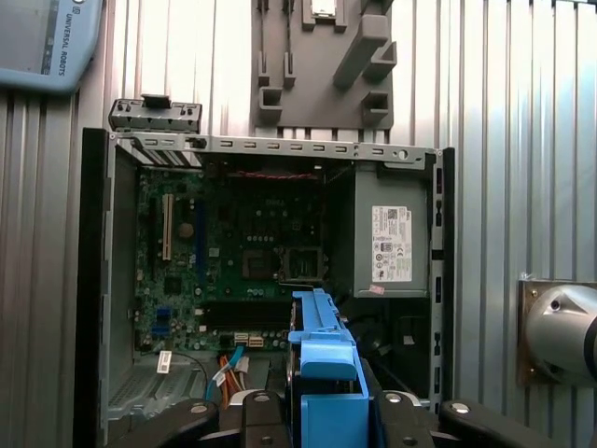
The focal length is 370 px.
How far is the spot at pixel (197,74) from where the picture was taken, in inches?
roughly 20.3 inches

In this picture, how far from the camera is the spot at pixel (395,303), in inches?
roughly 15.5 inches

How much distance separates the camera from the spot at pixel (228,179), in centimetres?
roughly 49.9 centimetres

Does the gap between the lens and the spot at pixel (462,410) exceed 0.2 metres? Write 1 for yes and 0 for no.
0

